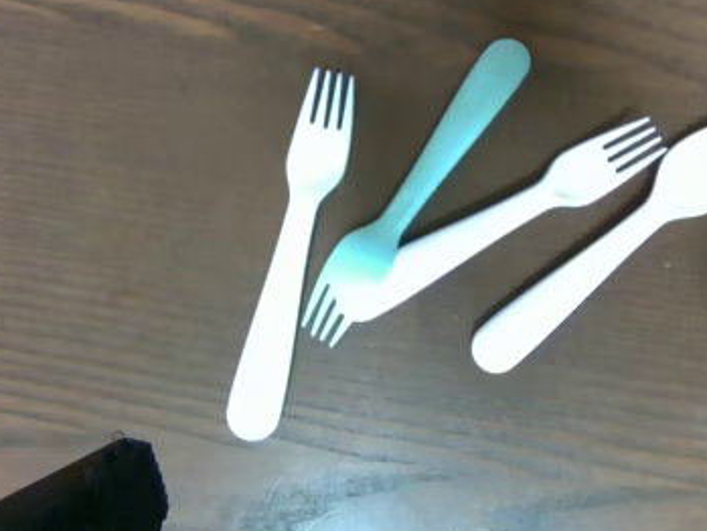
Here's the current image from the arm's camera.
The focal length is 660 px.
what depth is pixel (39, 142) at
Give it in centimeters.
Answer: roughly 31.5 centimeters
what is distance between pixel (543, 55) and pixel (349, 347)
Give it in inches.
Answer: roughly 6.3 inches
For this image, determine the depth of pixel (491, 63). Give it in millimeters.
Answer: roughly 293 millimeters
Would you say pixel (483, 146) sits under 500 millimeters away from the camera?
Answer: yes
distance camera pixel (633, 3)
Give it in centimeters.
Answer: roughly 29.1 centimeters
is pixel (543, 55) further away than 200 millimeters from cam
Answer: yes
